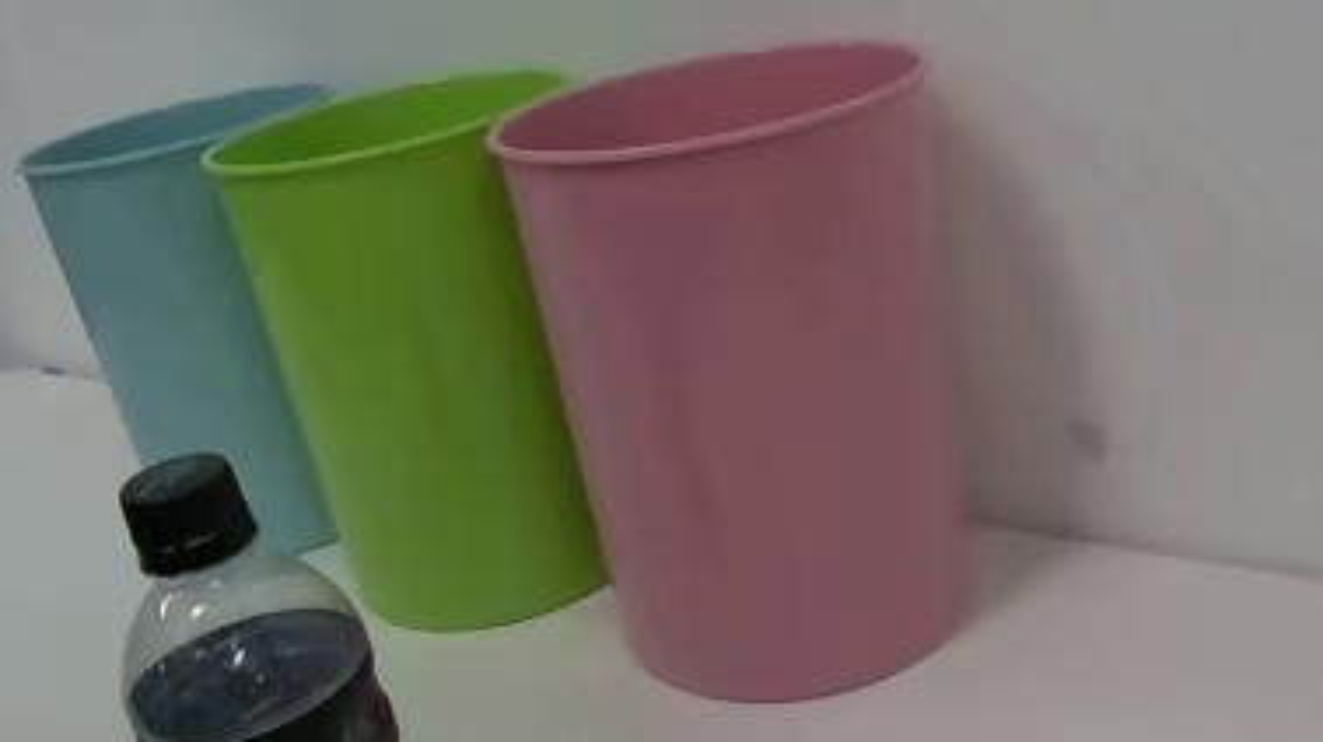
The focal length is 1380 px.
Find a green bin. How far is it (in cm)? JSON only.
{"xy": [393, 292], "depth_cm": 56.0}
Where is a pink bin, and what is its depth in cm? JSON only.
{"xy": [743, 323], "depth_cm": 46.9}
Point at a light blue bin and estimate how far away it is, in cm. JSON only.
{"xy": [155, 271], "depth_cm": 66.3}
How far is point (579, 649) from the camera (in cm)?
60.2
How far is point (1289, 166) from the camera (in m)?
0.490
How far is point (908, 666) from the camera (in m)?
0.543
